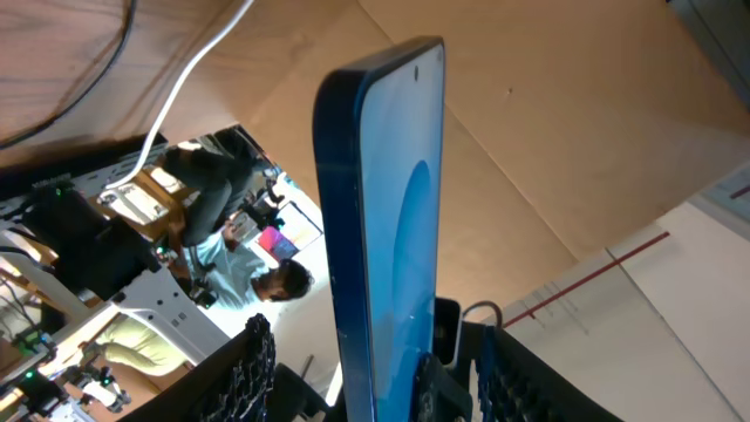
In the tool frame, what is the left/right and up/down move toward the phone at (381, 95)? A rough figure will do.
Correction is 0 centimeters right and 6 centimeters up.
